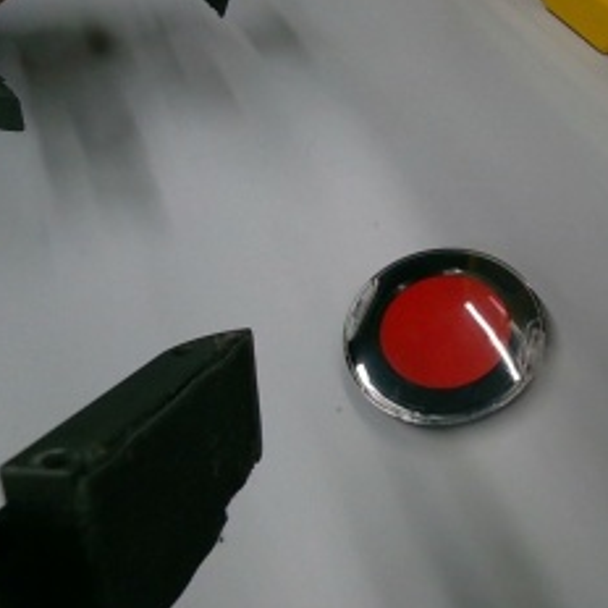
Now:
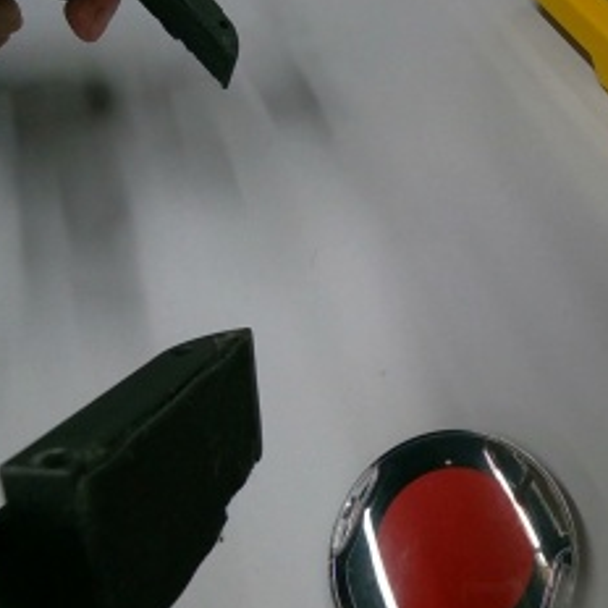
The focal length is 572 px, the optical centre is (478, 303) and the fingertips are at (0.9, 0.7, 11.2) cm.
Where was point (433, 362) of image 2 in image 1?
[420, 212]
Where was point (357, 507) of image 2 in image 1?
[363, 308]
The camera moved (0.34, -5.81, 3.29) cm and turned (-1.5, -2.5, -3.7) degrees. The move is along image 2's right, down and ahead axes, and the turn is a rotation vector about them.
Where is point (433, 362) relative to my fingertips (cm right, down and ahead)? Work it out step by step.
In image 1: (420, 212)
Lens distortion: small
With the camera's turn undone = (420, 212) rotated by (1.5, 2.5, 3.7) degrees = (451, 194)
Parallax in y = 194 - 362 = -168 px
Pixels from centre = 194 - 303 = -109 px
Depth = (focal length · move down - pixels from centre · move ahead) / parallax = (572 · (-5.81) - (-109) · 3.29) / (-168) = (-3323.32 - (-358.61)) / (-168) = -2964.71 / (-168) = 17.6 cm
Right of the camera = (x - centre x) · depth / focal length = (433 - 478) · 17.6 / 572 = -1.4 cm
Down from the camera = (y - centre y) · depth / focal length = (362 - 303) · 17.6 / 572 = 1.8 cm
Offset = (right, down, depth) - fingertips = (-1.4, 1.8, 17.6) - (0.9, 0.7, 11.2) = (-2.3, 1.1, 6.4) cm
Is that point where the fingertips would close? no
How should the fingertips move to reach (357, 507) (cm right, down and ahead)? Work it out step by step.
In image 1: (363, 308)
Lens distortion: small
With the camera's turn undone = (363, 308) rotated by (1.5, 2.5, 3.7) degrees = (389, 286)
Parallax in y = 286 - 507 = -221 px
Pixels from centre = 286 - 303 = -17 px
Depth = (focal length · move down - pixels from centre · move ahead) / parallax = (572 · (-5.81) - (-17) · 3.29) / (-221) = (-3323.32 - (-55.93)) / (-221) = -3267.39 / (-221) = 14.8 cm
Right of the camera = (x - centre x) · depth / focal length = (357 - 478) · 14.8 / 572 = -3.1 cm
Down from the camera = (y - centre y) · depth / focal length = (507 - 303) · 14.8 / 572 = 5.3 cm
Offset = (right, down, depth) - fingertips = (-3.1, 5.3, 14.8) - (0.9, 0.7, 11.2) = (-4.0, 4.6, 3.6) cm
Is that point where the fingertips would close? no
